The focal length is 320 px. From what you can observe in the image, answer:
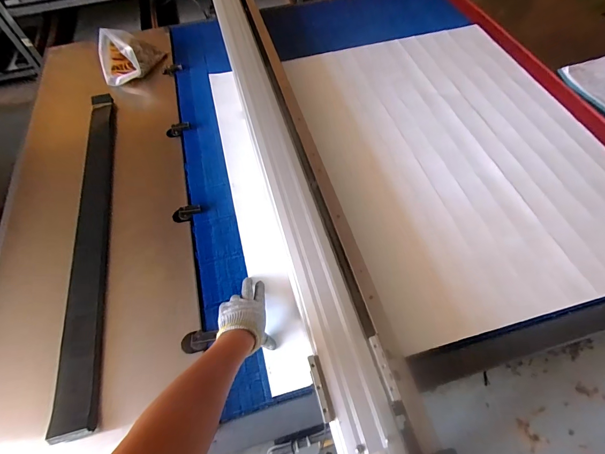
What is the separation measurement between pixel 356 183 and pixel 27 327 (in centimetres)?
82.3

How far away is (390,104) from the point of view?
2.950ft

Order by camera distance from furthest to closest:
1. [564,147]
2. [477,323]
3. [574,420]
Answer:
1. [574,420]
2. [564,147]
3. [477,323]

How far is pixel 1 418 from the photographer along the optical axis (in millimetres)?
635

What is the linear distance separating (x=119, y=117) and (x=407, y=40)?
973 mm

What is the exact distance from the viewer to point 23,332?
2.332 ft

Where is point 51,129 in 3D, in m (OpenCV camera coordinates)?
(-0.941, -0.366, 1.196)

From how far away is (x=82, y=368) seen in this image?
0.595 metres

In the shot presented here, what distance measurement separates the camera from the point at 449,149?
0.804 metres

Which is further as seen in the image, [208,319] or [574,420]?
[574,420]

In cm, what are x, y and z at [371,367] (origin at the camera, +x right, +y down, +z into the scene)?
(10.4, 21.0, 47.7)

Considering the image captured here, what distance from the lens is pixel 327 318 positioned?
516 mm

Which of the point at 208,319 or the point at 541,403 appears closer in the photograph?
the point at 208,319

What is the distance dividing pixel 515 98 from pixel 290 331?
2.862 feet

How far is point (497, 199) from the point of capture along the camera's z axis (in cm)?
71.9

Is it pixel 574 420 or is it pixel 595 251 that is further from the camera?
pixel 574 420

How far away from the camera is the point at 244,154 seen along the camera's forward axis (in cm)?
83.9

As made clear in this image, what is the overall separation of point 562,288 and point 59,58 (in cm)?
172.9

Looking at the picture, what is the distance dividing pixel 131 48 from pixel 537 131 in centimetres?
120.3

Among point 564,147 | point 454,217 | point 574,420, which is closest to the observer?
point 454,217

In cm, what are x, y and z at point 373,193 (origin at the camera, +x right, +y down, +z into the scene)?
(16.6, -7.8, 74.0)

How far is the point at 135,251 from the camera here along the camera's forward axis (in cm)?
74.0

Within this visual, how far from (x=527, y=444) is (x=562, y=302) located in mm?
815
